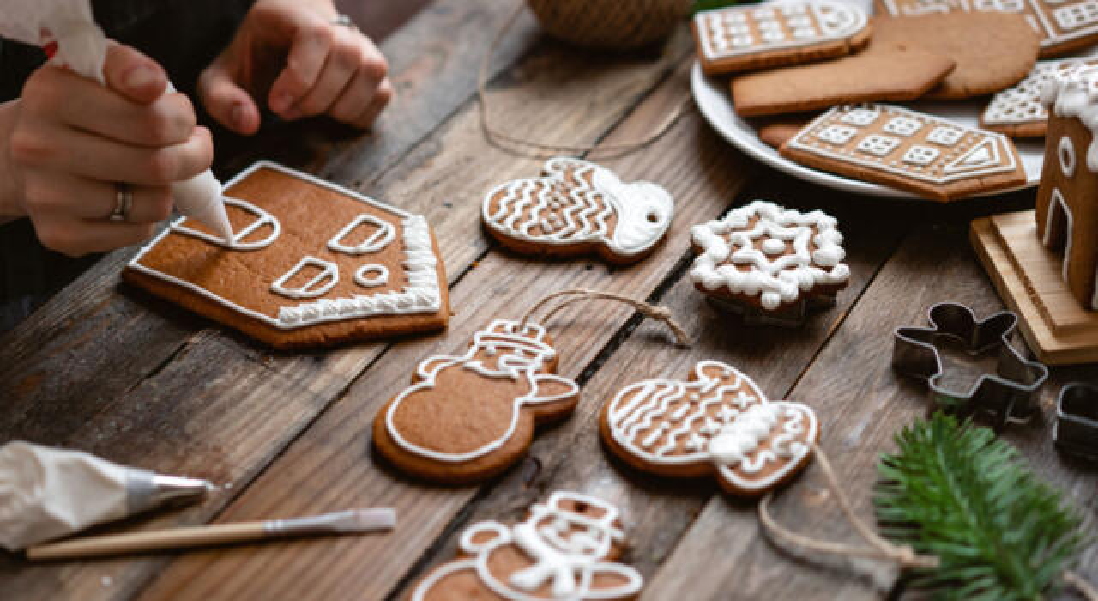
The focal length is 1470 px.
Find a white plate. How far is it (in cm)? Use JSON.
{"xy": [766, 153], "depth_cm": 84.3}
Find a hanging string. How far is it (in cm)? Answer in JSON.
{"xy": [855, 521], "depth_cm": 64.1}
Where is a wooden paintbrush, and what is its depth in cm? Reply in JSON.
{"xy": [220, 533], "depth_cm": 64.9}
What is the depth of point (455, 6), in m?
1.07
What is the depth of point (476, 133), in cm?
92.1
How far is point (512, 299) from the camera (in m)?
0.78
